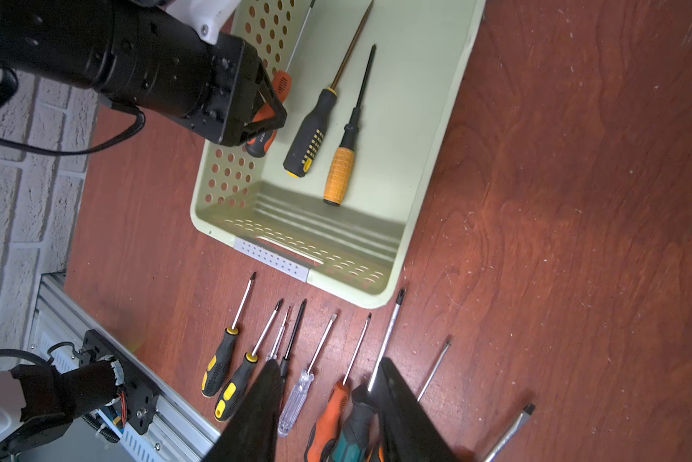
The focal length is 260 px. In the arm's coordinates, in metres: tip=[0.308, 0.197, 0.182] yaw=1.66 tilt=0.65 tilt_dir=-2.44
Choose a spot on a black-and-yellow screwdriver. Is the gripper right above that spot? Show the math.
Black-and-yellow screwdriver: pixel (233, 390)
Spot straight below the gripper: (404, 295)
Gap right in the picture ≈ -0.200 m
Gap up in the picture ≈ -0.121 m
Picture right, in the arm's axes = (cos(yaw), sin(yaw)) = (cos(1.66), sin(1.66)) = (-0.089, 0.996)
Picture up, in the arm's axes = (-sin(yaw), cos(yaw)) = (-0.996, -0.089)
Move = gap right × picture right + gap up × picture up = -0.200 × (-0.089, 0.996) + (-0.121) × (-0.996, -0.089) = (0.138, -0.188) m
Goal = tip + move = (0.308, 0.197) + (0.138, -0.188) = (0.446, 0.009) m
Length of the move = √(0.138² + (-0.188)²) = 0.233 m
Lined up (within 0.02 m)? 0.233 ≥ 0.02, so no
